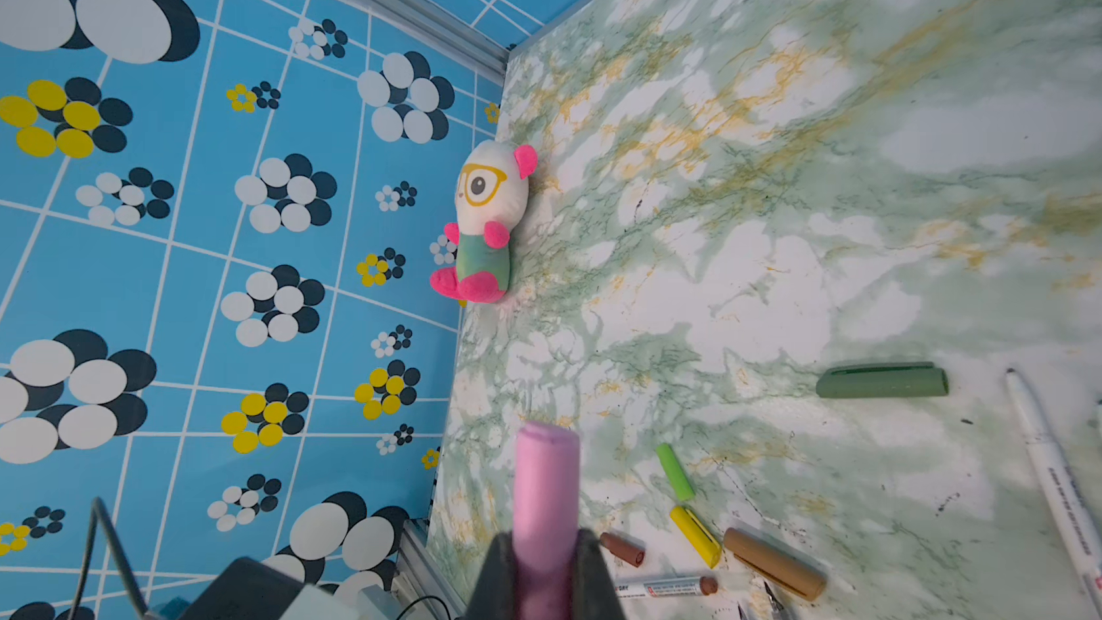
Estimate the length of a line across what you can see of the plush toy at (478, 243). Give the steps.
Actual span ~ 18.5 cm
Endpoints: (466, 300), (502, 142)
Span in the image = sqrt((502 - 466)**2 + (300 - 142)**2) = 162 px
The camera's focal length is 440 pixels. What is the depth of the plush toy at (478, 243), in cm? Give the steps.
Distance = focal length * actual span / span in the image = 440 * 18.5 / 162 = 50.2 cm
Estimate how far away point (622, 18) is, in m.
0.475
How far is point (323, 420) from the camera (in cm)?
63.3
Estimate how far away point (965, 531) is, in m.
0.208
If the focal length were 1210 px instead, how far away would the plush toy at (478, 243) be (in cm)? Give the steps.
Distance = focal length * actual span / span in the image = 1210 * 18.5 / 162 = 138.2 cm
